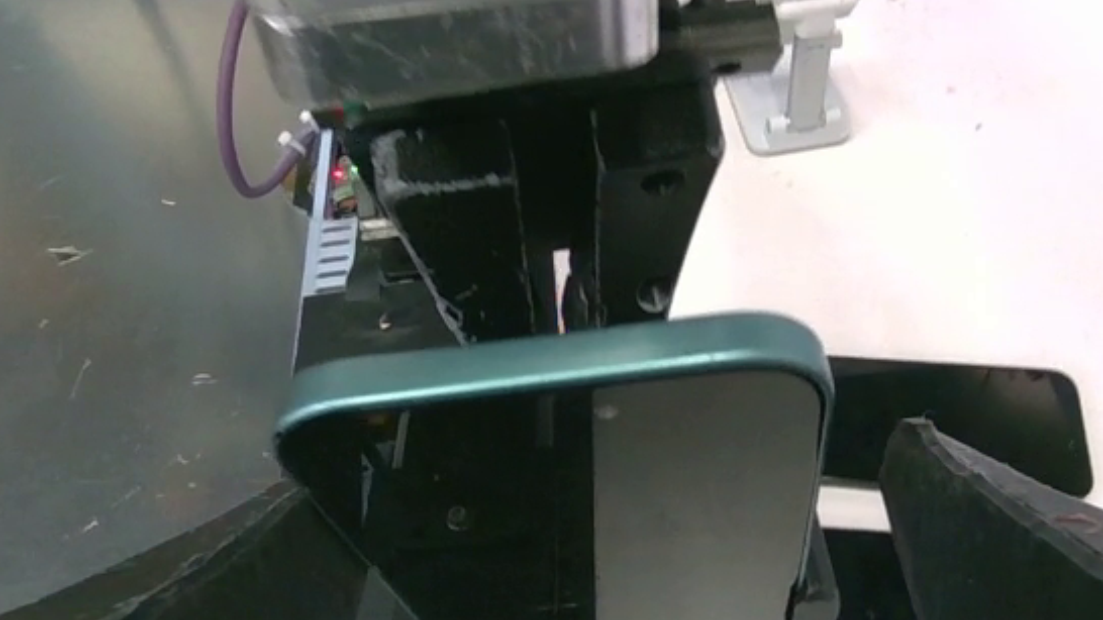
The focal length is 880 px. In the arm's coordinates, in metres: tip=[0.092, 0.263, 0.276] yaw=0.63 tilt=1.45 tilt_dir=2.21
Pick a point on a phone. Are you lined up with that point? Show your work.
Phone: at (566, 479)
Spot straight below the gripper: (628, 444)
Error right in the image: about -0.008 m
Error up in the image: about -0.014 m
Image right, in the arm's axes = (cos(yaw), sin(yaw)) = (cos(0.63), sin(0.63)) = (0.808, 0.589)
Image up, in the arm's axes = (-sin(yaw), cos(yaw)) = (-0.589, 0.808)
Move = error right * image right + error up * image up = -0.008 * (0.808, 0.589) + (-0.014) * (-0.589, 0.808) = (0.002, -0.016) m
Goal = tip + move = (0.092, 0.263) + (0.002, -0.016) = (0.094, 0.247) m
Length of the move = sqrt(0.002^2 + (-0.016)^2) = 0.016 m
Lined up (within 0.02 m)? 0.016 < 0.02, so yes
